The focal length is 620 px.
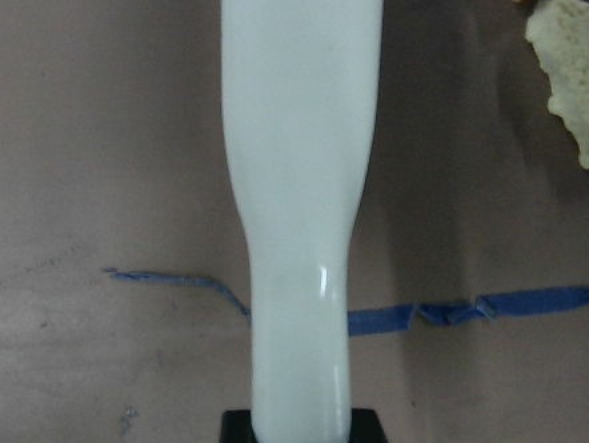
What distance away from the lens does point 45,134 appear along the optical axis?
0.801 ft

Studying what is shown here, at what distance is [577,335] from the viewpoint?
253 millimetres

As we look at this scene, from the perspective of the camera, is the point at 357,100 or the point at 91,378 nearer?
the point at 357,100

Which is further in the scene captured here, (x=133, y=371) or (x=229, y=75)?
(x=133, y=371)

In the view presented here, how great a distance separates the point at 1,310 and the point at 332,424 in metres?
0.168

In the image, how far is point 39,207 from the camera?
246mm

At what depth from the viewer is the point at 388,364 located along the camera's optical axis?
252mm

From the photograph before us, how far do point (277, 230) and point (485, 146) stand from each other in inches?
5.36

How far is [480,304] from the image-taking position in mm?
252

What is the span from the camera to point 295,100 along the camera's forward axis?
0.463 ft

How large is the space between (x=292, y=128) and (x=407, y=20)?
127 millimetres

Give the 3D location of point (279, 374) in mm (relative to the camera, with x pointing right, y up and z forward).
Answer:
(-4, -35, 141)

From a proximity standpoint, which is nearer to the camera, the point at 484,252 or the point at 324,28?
the point at 324,28

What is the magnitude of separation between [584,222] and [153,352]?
0.590 ft

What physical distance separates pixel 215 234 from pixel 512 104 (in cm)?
12.8

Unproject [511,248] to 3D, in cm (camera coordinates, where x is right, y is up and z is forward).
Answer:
(8.6, -1.1, 25.1)

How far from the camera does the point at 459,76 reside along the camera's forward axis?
24.7 cm

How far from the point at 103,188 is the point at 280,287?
13.0 cm

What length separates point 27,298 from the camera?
0.247 metres

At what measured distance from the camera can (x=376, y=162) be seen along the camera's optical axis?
0.248 meters

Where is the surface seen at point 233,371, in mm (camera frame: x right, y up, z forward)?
(-25, -61, 251)
